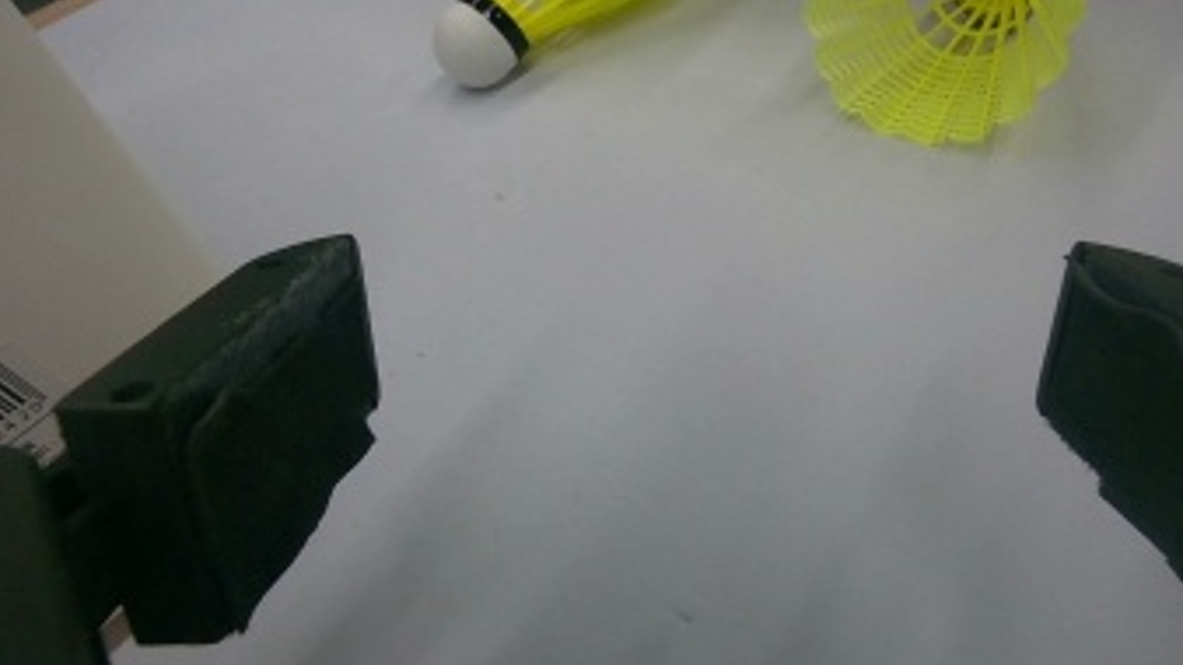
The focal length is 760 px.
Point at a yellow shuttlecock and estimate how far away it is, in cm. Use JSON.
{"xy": [946, 8], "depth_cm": 21.4}
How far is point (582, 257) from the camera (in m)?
0.190
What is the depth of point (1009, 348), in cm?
15.2
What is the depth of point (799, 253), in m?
0.179
